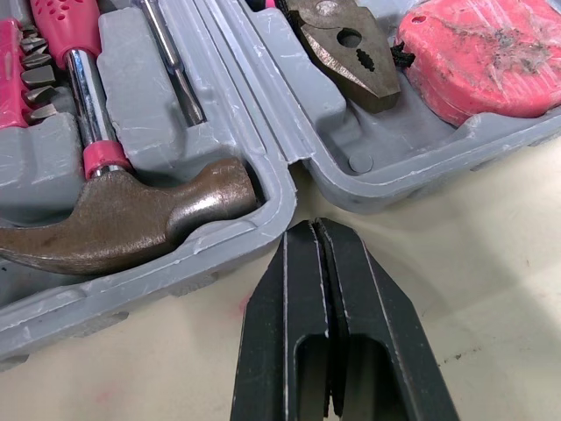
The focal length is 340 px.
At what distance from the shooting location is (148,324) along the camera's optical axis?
9.6 centimetres

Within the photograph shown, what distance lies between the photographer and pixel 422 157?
0.314 feet

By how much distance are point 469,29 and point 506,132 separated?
0.133 ft

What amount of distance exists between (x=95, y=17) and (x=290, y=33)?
0.228ft

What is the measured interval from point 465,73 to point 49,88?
0.437 ft

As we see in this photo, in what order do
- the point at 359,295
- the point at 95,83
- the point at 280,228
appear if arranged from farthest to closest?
the point at 95,83
the point at 280,228
the point at 359,295

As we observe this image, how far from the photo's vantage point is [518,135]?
0.332ft

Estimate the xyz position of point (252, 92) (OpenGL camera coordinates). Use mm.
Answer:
(-9, 37, -108)

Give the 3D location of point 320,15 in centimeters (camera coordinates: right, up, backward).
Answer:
(1.4, 7.0, -12.1)

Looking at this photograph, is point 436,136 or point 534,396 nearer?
point 534,396

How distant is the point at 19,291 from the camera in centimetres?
9.4

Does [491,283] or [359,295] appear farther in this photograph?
[491,283]

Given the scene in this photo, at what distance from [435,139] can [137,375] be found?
0.115 meters

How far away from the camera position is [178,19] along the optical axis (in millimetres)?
119

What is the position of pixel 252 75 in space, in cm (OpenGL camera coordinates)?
(-0.9, 4.4, -11.0)

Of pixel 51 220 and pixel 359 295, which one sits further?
pixel 51 220

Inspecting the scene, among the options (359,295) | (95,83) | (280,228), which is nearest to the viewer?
(359,295)

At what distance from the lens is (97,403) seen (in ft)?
0.291

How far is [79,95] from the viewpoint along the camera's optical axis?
10.6 cm

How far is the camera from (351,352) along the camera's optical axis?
2.30 inches

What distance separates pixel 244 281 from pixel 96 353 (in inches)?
1.76

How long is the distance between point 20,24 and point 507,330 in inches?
7.37

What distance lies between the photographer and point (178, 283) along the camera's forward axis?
82 millimetres
